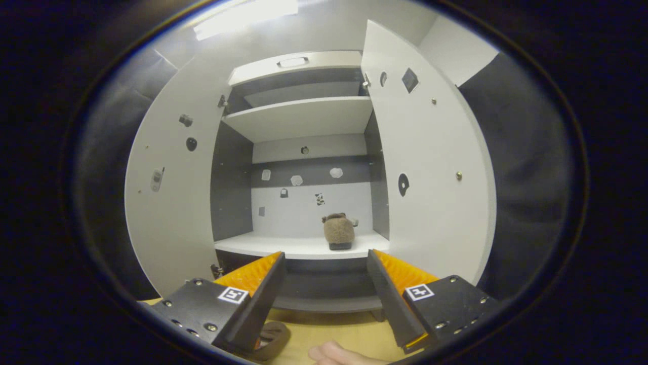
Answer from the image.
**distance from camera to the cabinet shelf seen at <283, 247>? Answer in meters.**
The camera is 0.401 meters from the cabinet shelf seen at <283, 247>.

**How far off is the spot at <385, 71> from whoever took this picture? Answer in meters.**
0.236 meters.

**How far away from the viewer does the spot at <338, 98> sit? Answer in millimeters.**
Somewhere near 415 millimeters.

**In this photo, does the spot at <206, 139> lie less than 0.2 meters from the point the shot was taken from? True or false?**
False

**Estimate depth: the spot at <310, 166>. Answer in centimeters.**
It's about 65.4 centimeters away.

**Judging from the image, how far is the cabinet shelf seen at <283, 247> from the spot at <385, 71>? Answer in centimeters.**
53.8 centimeters

